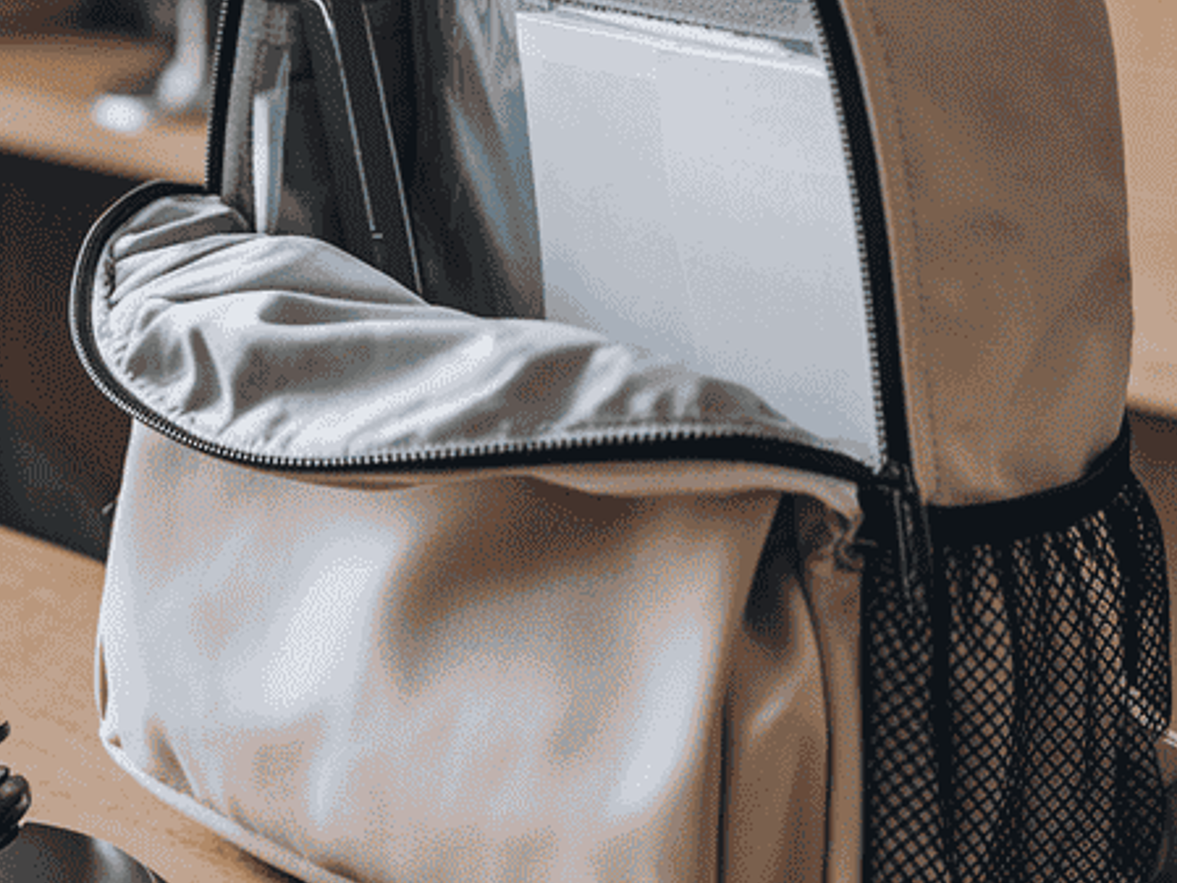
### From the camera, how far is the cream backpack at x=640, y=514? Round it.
84 centimetres.

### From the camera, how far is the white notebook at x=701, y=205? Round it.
90 centimetres.

